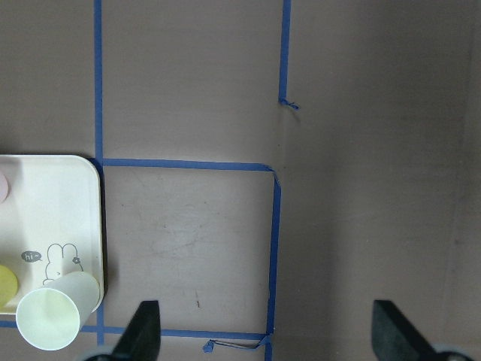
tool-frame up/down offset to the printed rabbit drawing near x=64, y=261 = down: 0.090 m
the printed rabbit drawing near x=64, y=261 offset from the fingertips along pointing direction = 0.316 m
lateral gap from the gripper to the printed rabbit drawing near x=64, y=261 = left: 0.263 m
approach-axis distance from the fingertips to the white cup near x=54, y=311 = 0.288 m
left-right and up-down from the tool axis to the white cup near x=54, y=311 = left: 0.266 m; down: 0.150 m
